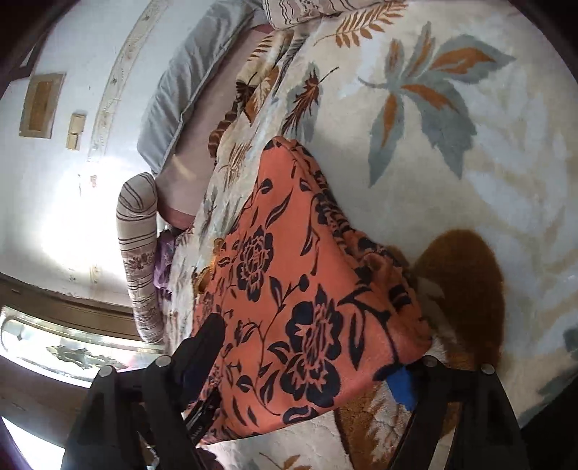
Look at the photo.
Which of these two is further from the camera: the spot at pixel <312, 149>, the blanket at <469, 162>?
spot at pixel <312, 149>
For this image, determine the depth of the spot at pixel <413, 170>. Give it in centimeters. Leave out the unit.
11.0
In this picture, how far from the camera is the spot at pixel <356, 318>, in centimeters? Leave out the unit.
8.8
